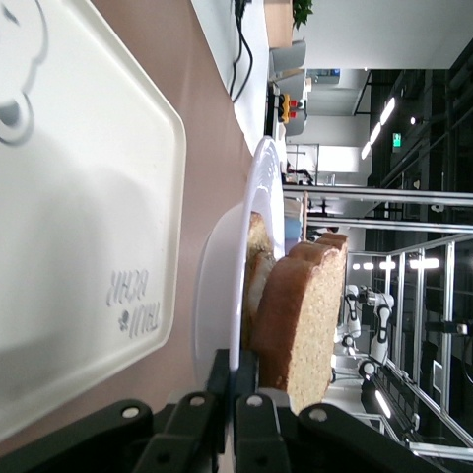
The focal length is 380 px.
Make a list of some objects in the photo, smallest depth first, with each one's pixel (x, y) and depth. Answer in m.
- bread slice: [295, 324], 0.158 m
- bread slice: [260, 260], 0.196 m

